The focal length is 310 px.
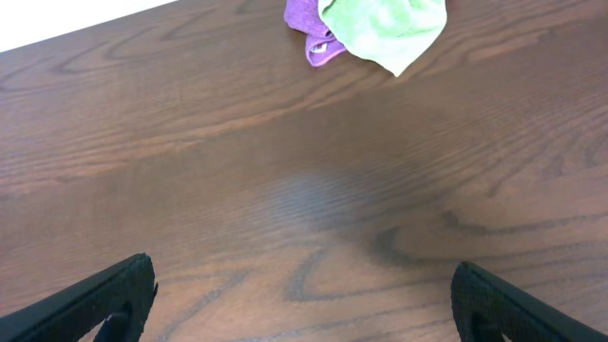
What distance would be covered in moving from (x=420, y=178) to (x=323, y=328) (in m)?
0.183

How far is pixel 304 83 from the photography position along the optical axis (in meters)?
0.428

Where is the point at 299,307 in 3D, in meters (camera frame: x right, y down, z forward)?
(-0.001, 0.130, 0.291)

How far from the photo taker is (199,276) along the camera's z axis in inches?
12.53

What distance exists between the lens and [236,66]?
0.465m

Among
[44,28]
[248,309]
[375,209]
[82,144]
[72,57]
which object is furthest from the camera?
[44,28]

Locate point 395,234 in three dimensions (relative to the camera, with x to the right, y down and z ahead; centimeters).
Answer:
(9.5, 6.5, 31.1)

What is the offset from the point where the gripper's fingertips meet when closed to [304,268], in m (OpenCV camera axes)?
(0.003, 0.064, 0.213)

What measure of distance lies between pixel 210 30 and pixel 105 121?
0.221 meters

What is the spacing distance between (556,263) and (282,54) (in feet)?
1.345

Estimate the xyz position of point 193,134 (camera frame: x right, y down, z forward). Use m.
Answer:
(-0.144, -0.047, 0.412)

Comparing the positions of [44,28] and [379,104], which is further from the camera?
[44,28]

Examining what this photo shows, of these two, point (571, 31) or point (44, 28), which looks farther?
point (44, 28)

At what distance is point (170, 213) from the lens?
14.13 inches

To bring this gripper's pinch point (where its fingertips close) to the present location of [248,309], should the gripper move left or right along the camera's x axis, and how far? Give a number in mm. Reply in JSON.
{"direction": "left", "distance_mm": 51}

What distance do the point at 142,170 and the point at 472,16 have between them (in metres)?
0.510

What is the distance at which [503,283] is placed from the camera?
0.076m

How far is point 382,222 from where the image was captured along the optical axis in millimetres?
318

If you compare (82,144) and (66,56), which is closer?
(82,144)

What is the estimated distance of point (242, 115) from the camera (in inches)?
16.36

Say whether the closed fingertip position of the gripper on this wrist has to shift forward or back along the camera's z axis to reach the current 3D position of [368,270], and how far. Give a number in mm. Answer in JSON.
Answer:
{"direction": "forward", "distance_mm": 203}

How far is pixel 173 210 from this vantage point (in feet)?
1.180

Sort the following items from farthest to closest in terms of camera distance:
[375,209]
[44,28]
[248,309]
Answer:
[44,28]
[375,209]
[248,309]

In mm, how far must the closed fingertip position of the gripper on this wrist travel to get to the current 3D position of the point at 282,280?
224

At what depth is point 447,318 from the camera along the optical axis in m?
0.269

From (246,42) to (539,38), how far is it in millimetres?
413

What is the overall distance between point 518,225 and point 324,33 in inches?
12.97
